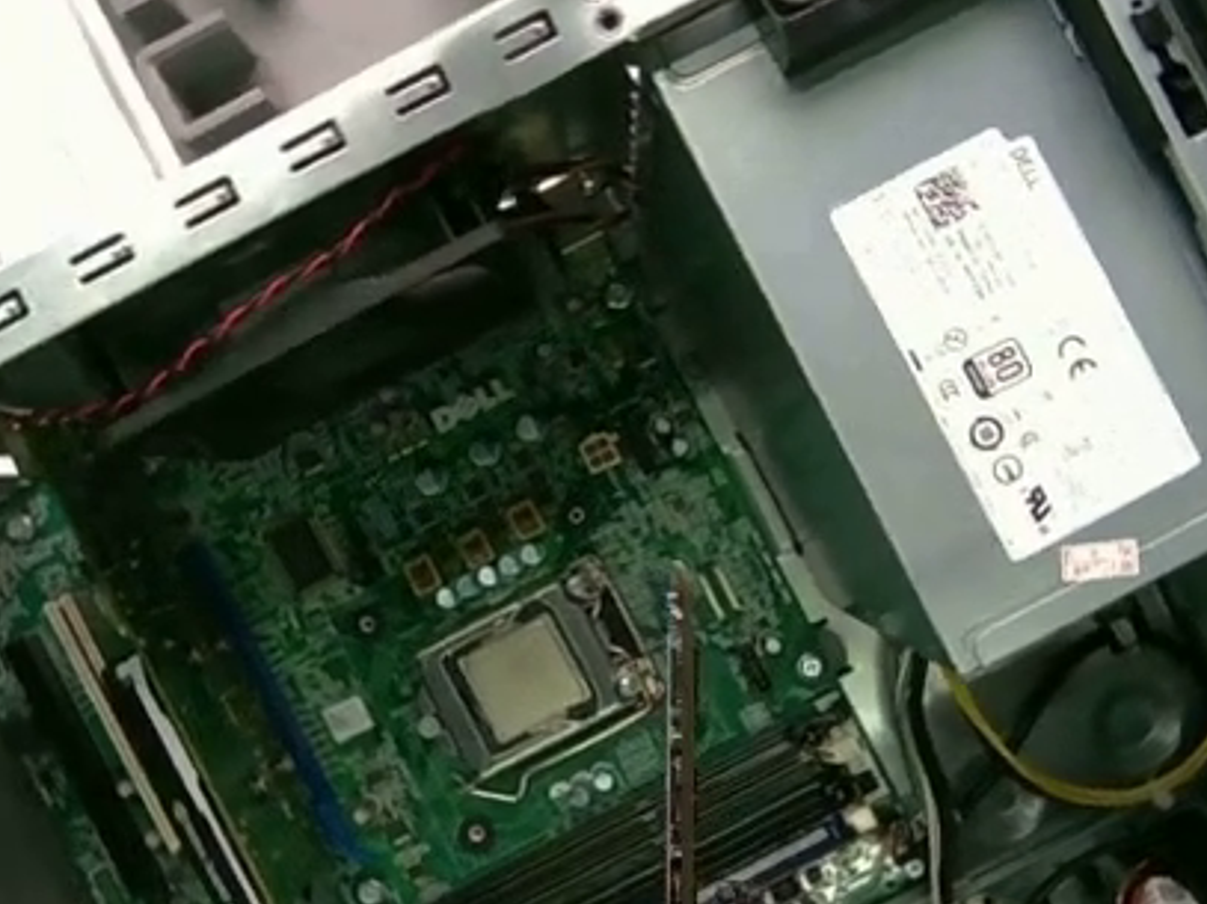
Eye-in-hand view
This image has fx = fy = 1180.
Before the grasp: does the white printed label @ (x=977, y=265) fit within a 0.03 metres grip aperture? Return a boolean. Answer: False
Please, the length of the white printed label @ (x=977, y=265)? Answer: 0.078 metres
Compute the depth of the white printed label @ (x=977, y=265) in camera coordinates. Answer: 0.230 metres
